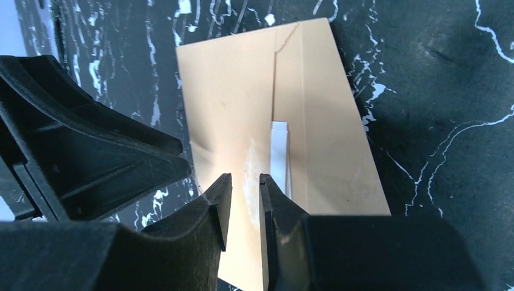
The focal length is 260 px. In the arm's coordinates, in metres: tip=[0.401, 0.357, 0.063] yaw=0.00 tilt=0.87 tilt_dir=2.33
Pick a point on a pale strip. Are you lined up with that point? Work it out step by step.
Pale strip: at (279, 151)
Where the gripper would land, going straight down: (280, 162)
Offset right in the image ≈ -0.001 m
Offset up in the image ≈ 0.007 m
Image right, in the arm's axes = (cos(yaw), sin(yaw)) = (cos(0.00), sin(0.00)) = (1.000, 0.000)
Image up, in the arm's axes = (-sin(yaw), cos(yaw)) = (0.000, 1.000)
Move = offset right × image right + offset up × image up = -0.001 × (1.000, 0.000) + 0.007 × (0.000, 1.000) = (-0.001, 0.007) m
New position = tip + move = (0.401, 0.357) + (-0.001, 0.007) = (0.400, 0.364) m
Length of the move = √((-0.001)² + 0.007²) = 0.007 m
Lined up (within 0.02 m)? 0.007 < 0.02, so yes
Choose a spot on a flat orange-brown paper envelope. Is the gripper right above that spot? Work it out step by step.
Flat orange-brown paper envelope: at (230, 91)
Where the gripper would land, going straight down: (280, 162)
Offset right in the image ≈ -0.042 m
Offset up in the image ≈ 0.045 m
Image right, in the arm's axes = (cos(yaw), sin(yaw)) = (cos(0.00), sin(0.00)) = (1.000, 0.000)
Image up, in the arm's axes = (-sin(yaw), cos(yaw)) = (0.000, 1.000)
Move = offset right × image right + offset up × image up = -0.042 × (1.000, 0.000) + 0.045 × (0.000, 1.000) = (-0.042, 0.045) m
New position = tip + move = (0.401, 0.357) + (-0.042, 0.045) = (0.359, 0.402) m
Length of the move = √((-0.042)² + 0.045²) = 0.062 m
Lined up (within 0.02 m)? 0.062 ≥ 0.02, so no
